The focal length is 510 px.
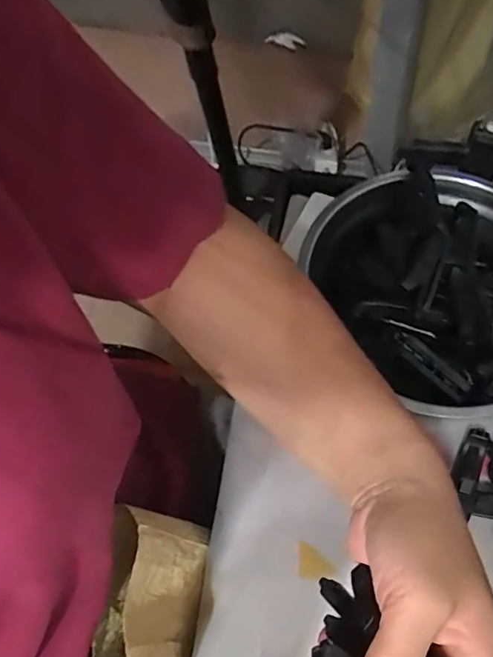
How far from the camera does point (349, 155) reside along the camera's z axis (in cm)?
125.9

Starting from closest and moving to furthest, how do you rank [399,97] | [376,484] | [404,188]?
[376,484]
[404,188]
[399,97]

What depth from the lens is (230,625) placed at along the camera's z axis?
0.32 metres

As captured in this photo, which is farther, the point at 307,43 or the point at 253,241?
the point at 307,43

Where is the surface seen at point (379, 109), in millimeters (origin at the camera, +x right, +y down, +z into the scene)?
(335, -511, 1341)

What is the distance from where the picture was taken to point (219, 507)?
0.36 m

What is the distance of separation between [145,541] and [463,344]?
0.816 ft

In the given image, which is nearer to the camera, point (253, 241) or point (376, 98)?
point (253, 241)

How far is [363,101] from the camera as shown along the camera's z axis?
1390 mm

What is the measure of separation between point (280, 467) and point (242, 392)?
0.10 m

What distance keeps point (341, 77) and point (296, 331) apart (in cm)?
134.6

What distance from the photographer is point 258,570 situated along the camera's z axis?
1.093ft

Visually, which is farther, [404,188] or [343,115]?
[343,115]

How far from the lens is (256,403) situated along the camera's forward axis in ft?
0.90

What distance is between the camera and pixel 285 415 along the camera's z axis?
0.26m

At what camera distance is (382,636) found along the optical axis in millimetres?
156

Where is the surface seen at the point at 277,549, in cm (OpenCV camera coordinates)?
(2.1, 15.7, 33.8)

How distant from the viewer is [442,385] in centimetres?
33.2

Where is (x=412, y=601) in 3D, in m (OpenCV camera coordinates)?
(0.059, 0.098, 0.158)

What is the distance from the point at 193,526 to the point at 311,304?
0.18 m

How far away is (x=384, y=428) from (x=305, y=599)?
0.17 metres

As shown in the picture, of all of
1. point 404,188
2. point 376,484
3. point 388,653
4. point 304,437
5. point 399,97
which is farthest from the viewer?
point 399,97

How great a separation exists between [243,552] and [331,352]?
0.561 ft
